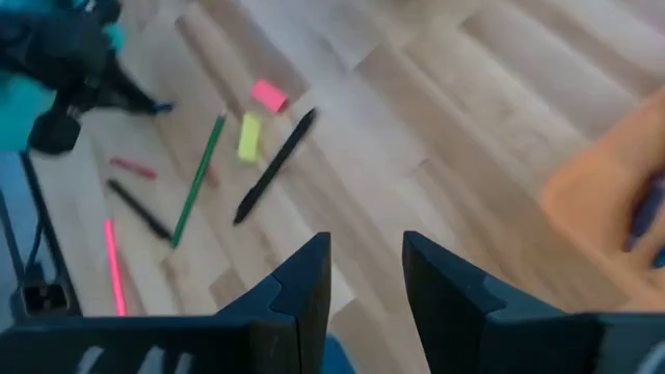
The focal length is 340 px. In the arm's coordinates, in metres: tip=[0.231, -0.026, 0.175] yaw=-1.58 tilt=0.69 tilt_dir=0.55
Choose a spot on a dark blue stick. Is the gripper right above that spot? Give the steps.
Dark blue stick: at (644, 212)
Where the gripper would land: (444, 254)
Offset right in the picture ≈ 0.135 m
Offset up in the picture ≈ 0.027 m
Picture right, in the arm's axes = (cos(yaw), sin(yaw)) = (cos(-1.58), sin(-1.58)) = (-0.009, -1.000)
Picture up, in the arm's axes = (-sin(yaw), cos(yaw)) = (1.000, -0.009)
Move = offset right · picture right + offset up · picture up = 0.135 · (-0.009, -1.000) + 0.027 · (1.000, -0.009) = (0.026, -0.135) m
Target = tip + move = (0.231, -0.026) + (0.026, -0.135) = (0.257, -0.161) m
Distance to move = √(0.026² + (-0.135)²) = 0.137 m
Lined up (within 0.02 m)? 0.137 ≥ 0.02, so no
